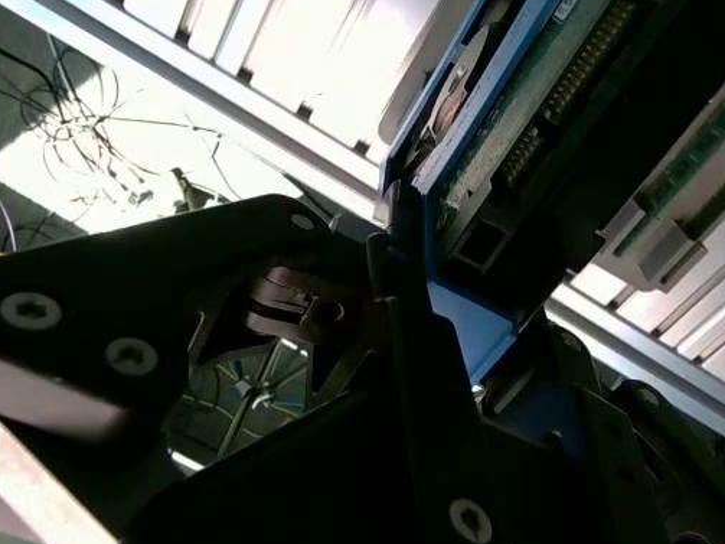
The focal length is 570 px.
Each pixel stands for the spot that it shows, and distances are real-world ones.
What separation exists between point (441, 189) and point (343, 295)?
0.161 ft

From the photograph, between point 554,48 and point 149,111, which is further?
point 149,111

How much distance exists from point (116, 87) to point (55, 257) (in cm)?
131.7

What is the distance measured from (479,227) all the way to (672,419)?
0.190ft

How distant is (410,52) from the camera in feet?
1.05

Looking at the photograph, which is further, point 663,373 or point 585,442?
point 663,373

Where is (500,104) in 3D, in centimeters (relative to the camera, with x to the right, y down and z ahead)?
(3.2, -3.8, 12.9)

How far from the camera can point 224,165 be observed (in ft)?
4.26

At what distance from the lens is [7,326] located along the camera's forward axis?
6.8 cm

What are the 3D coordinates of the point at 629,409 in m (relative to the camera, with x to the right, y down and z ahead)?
(0.057, 0.029, 0.118)

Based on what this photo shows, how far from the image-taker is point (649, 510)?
0.08 m

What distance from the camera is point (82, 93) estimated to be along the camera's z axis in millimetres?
1261

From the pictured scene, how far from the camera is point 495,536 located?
6.5 cm

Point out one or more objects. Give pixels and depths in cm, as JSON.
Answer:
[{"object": "disk", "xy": [562, 62], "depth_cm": 10.5}]

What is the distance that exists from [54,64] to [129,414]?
1.40 m

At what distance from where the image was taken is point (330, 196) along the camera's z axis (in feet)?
1.21

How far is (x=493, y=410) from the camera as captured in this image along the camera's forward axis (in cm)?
12.7

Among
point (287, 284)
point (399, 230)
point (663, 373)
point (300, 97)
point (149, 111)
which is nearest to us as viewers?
point (287, 284)
